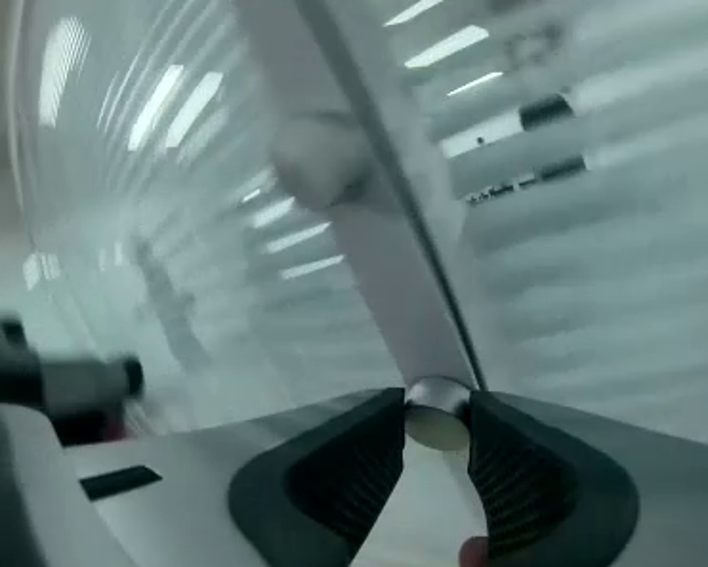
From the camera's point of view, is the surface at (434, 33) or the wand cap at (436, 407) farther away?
wand cap at (436, 407)
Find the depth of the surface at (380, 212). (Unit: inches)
3.9
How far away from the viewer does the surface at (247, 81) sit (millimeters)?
130
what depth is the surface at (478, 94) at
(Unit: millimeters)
73
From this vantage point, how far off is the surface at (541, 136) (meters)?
0.069
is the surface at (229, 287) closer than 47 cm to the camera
Yes
